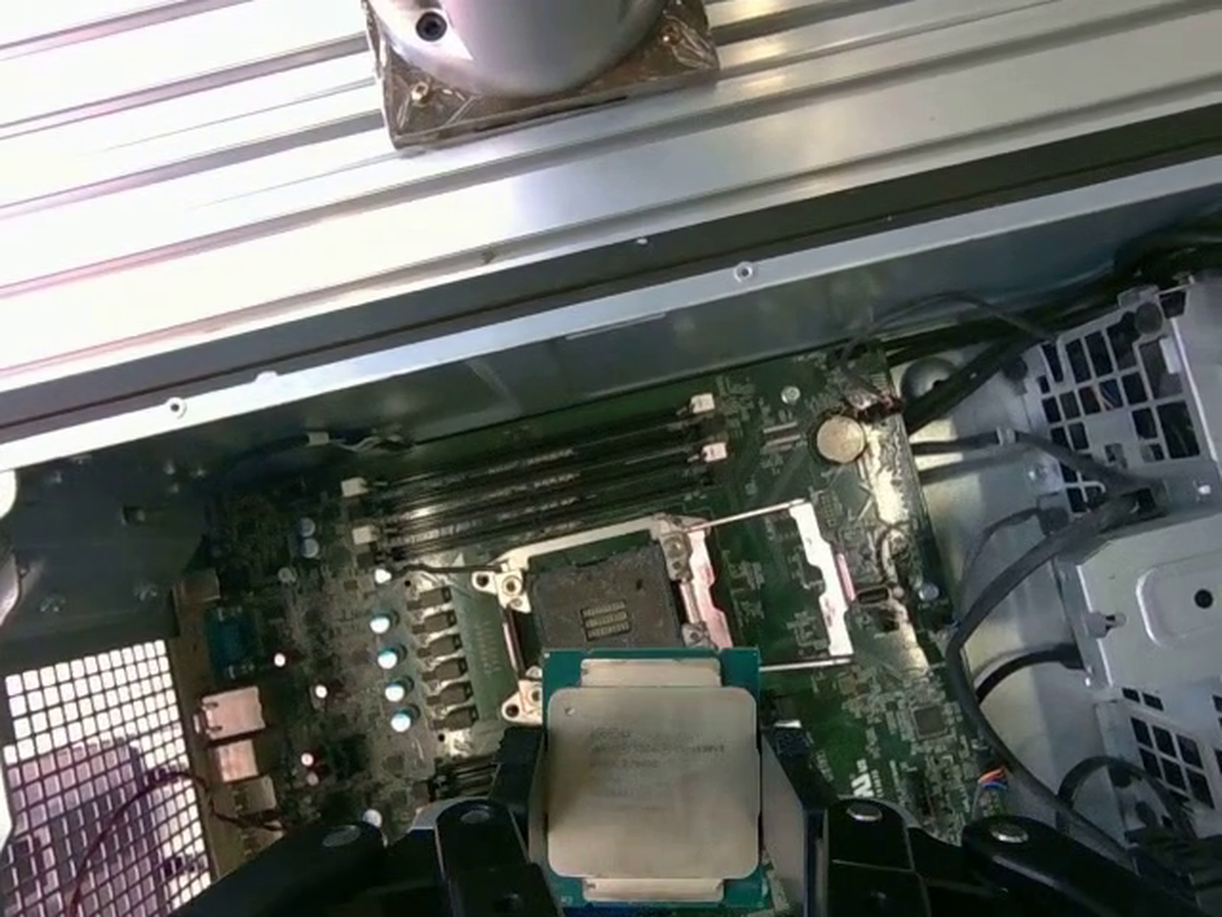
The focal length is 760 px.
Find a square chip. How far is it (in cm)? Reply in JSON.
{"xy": [613, 602], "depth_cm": 31.7}
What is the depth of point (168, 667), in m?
0.286
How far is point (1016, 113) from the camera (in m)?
0.344
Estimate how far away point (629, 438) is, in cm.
32.3
